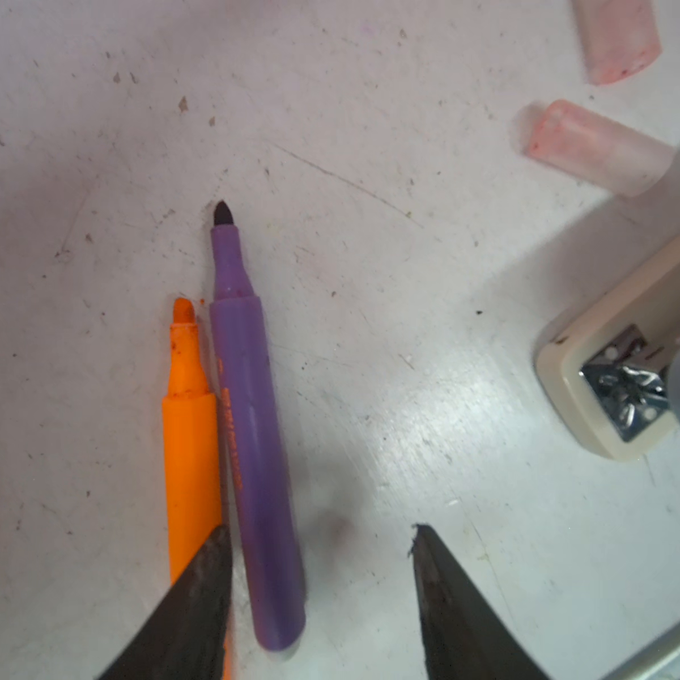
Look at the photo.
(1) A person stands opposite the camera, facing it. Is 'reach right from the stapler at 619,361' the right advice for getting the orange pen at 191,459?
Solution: yes
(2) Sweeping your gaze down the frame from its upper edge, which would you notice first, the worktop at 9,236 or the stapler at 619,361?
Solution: the worktop
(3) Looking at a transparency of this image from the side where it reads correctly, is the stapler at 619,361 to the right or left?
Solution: right
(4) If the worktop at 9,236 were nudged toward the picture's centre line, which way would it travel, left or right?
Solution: right
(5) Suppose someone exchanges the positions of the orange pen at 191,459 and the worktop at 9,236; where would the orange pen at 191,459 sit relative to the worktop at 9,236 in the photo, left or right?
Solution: left
